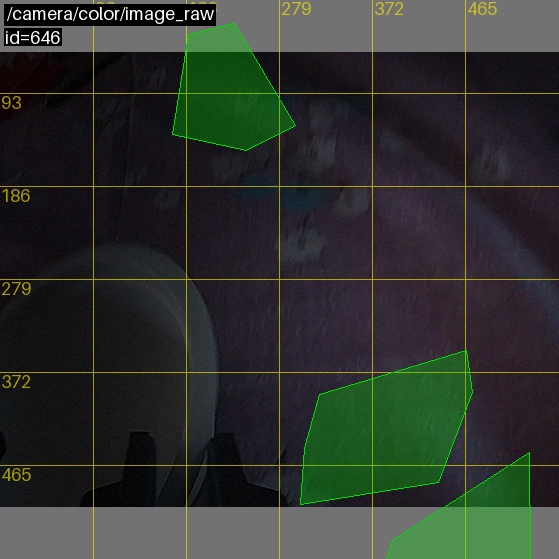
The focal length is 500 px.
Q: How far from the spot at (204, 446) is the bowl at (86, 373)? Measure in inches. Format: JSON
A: {"answer_in": 3.3}
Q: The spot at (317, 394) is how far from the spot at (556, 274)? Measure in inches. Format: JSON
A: {"answer_in": 4.0}
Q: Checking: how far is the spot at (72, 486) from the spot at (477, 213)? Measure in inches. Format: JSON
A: {"answer_in": 7.5}
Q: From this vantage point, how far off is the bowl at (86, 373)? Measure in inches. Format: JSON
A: {"answer_in": 7.1}
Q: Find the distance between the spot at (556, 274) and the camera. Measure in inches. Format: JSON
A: {"answer_in": 6.5}
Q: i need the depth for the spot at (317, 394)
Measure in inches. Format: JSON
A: {"answer_in": 6.9}
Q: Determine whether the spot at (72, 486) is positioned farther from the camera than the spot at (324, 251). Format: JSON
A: {"answer": false}
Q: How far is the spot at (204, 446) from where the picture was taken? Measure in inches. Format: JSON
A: {"answer_in": 4.7}
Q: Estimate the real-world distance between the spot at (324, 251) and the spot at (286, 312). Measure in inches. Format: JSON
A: {"answer_in": 1.3}
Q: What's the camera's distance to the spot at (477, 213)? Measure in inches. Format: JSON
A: {"answer_in": 7.4}
